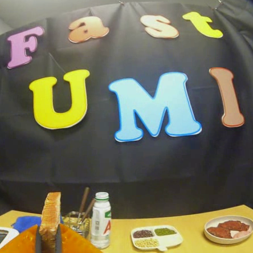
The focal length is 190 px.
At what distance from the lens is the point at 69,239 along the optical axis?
0.323ft

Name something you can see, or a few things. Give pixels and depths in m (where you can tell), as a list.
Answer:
- divided dish (155,237): 0.497 m
- bottle (101,220): 0.450 m
- bowl (229,228)
- tabletop (210,252)

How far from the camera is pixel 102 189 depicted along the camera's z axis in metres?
0.71

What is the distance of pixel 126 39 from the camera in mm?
836

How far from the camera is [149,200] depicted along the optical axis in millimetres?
696

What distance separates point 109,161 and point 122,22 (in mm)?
801

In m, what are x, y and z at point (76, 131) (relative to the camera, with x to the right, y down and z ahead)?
(-0.214, 0.023, 0.778)

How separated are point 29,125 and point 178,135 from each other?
2.178 ft

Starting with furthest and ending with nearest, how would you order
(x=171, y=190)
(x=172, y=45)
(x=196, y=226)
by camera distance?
1. (x=172, y=45)
2. (x=171, y=190)
3. (x=196, y=226)

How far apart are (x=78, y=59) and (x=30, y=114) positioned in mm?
394

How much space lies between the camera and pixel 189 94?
755 mm

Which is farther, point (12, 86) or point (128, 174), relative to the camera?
point (12, 86)

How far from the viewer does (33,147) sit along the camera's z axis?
0.78 metres

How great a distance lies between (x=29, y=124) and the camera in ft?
2.62

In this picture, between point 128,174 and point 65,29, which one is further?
point 65,29

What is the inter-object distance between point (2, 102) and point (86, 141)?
0.53 meters

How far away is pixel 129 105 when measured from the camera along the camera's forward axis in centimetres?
76.6

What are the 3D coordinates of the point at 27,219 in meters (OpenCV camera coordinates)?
(-0.305, 0.355, 0.481)
